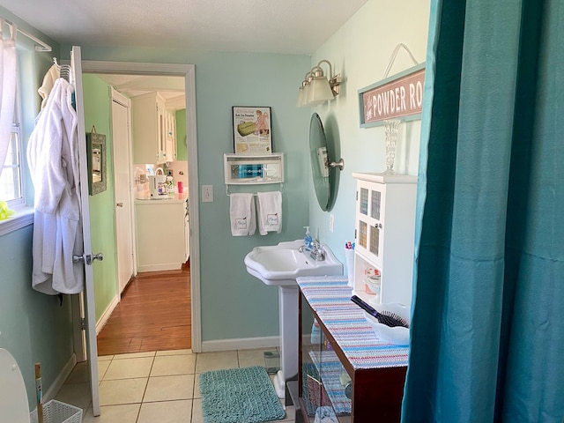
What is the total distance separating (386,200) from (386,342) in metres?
0.50

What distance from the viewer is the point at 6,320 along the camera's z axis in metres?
2.06

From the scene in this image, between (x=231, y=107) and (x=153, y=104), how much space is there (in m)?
2.61

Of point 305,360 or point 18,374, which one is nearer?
point 18,374

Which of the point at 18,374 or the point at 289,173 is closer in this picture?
the point at 18,374

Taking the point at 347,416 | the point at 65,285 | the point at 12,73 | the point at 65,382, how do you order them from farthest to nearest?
the point at 65,382
the point at 65,285
the point at 12,73
the point at 347,416

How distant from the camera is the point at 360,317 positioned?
1.72m

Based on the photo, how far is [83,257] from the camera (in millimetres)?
2359

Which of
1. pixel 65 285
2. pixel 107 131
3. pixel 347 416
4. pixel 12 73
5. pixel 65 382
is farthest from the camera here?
pixel 107 131

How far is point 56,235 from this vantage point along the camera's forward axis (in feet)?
7.67

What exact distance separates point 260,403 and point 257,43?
7.55ft

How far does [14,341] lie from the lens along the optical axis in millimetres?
2137

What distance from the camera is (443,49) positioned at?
77 centimetres

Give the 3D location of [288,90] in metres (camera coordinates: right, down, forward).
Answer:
(0.05, -0.90, 3.18)

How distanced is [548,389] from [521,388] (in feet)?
0.19

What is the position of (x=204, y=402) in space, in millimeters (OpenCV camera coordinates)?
(-468, 1157, 2590)

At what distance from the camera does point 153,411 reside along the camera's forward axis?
8.23 ft

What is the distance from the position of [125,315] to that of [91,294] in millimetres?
1777

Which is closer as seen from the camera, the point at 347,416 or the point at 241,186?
the point at 347,416

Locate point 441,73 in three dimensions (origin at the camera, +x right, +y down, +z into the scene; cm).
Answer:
(29, -25, 78)

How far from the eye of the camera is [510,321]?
2.74 ft

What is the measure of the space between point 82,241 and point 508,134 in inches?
89.7

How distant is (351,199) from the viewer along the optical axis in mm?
2398
